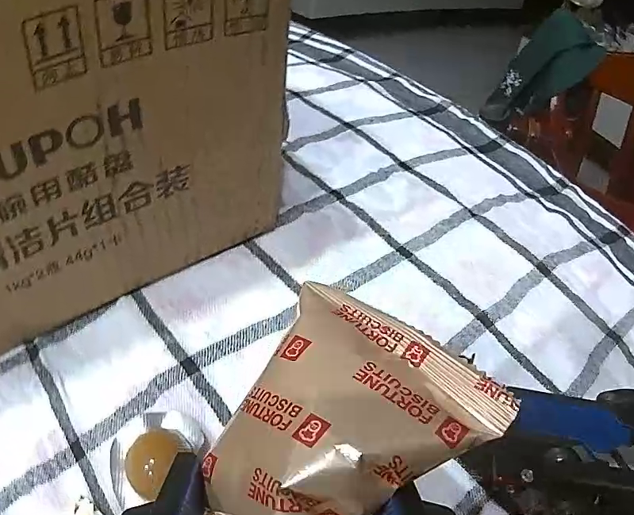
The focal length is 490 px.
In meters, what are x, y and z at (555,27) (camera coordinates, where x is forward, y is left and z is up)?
(0.421, -0.244, 0.246)

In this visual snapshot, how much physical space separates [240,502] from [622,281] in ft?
0.84

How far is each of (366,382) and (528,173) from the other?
260mm

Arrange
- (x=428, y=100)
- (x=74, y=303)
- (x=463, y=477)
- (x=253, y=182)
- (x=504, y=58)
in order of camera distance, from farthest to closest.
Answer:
(x=504, y=58) > (x=428, y=100) > (x=253, y=182) > (x=74, y=303) > (x=463, y=477)

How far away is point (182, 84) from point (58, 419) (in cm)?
13.2

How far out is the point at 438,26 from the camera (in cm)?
273.2

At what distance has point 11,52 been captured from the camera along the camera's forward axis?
0.11 m

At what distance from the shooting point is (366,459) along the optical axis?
9.3cm

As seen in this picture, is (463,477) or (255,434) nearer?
(255,434)

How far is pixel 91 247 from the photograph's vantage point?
0.17 meters

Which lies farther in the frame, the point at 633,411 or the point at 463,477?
the point at 463,477

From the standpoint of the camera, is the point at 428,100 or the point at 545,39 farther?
the point at 545,39

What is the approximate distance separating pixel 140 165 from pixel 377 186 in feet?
0.49

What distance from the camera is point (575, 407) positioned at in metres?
0.15

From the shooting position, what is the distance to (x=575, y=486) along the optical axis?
0.11 metres

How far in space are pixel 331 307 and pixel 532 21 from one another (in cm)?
393.2

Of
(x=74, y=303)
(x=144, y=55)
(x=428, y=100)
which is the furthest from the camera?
(x=428, y=100)

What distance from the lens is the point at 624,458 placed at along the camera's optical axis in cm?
16.9

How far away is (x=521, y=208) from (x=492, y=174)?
0.03m

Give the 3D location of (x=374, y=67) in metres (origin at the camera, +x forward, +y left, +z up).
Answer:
(0.396, -0.050, 0.164)

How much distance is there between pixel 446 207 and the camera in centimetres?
27.2

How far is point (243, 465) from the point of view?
0.10m

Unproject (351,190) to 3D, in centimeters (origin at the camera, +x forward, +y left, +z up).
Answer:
(27.3, -1.9, 3.8)
